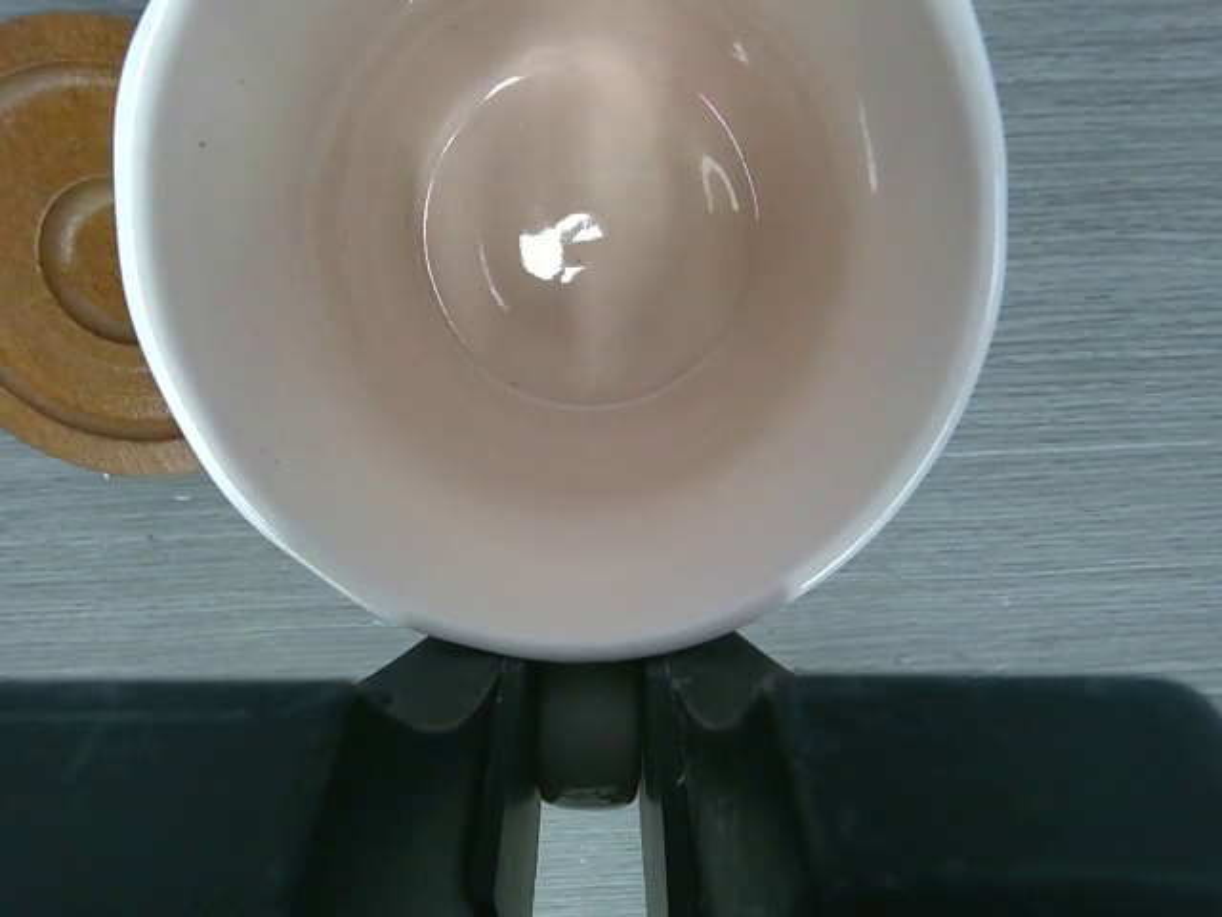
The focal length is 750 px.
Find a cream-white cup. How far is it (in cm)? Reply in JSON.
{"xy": [569, 319], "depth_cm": 13.4}
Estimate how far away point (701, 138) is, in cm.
12.3
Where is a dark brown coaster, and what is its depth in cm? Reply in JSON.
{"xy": [79, 390], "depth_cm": 19.4}
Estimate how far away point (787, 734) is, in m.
0.032
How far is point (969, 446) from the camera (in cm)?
21.2
